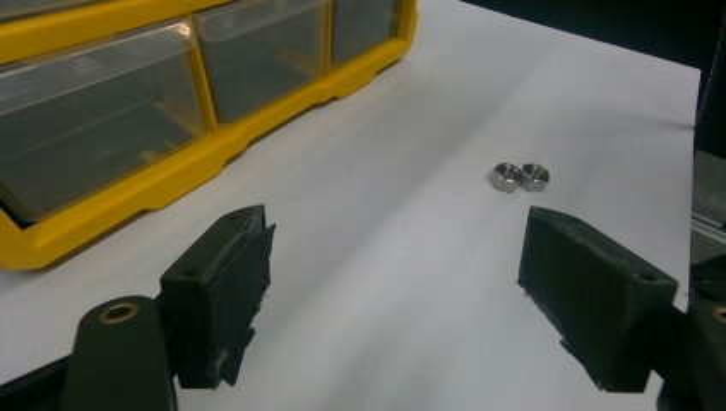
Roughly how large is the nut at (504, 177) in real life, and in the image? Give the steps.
Actual size ~ 2.4 cm
Endpoints: (495, 187), (516, 166)
Size in pixels = sqrt((516 - 495)**2 + (187 - 166)**2) = 30 px
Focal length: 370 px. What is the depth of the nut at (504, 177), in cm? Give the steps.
Depth = focal length * actual size / size in pixels = 370 * 2.4 / 30 = 29.6 cm
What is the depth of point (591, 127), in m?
0.363
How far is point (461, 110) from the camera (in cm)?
36.4
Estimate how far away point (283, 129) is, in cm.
31.9
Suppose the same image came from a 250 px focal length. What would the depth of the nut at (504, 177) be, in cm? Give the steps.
Depth = focal length * actual size / size in pixels = 250 * 2.4 / 30 = 20.0 cm
